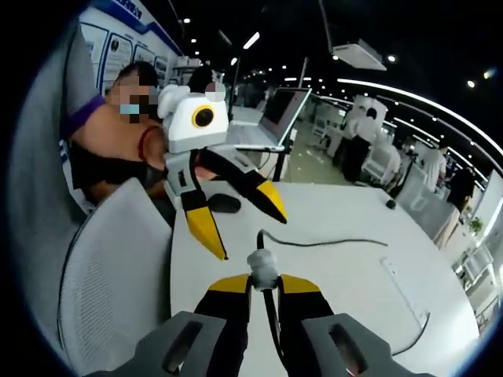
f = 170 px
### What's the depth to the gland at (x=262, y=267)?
Roughly 104 mm

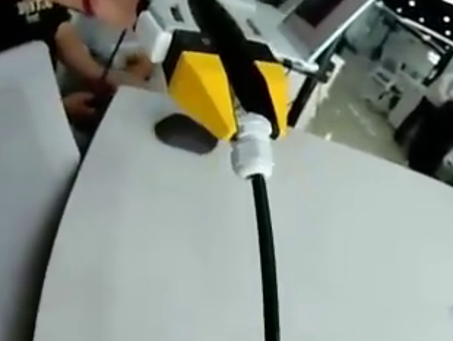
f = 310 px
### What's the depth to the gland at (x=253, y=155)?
Roughly 136 mm

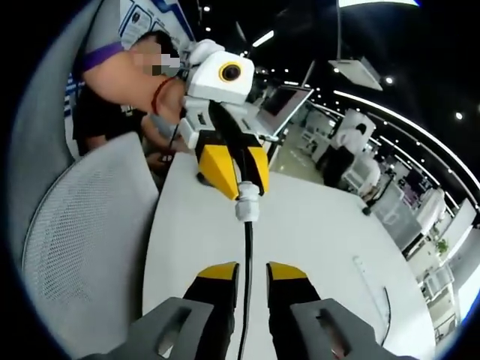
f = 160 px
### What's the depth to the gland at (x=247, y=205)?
Roughly 125 mm

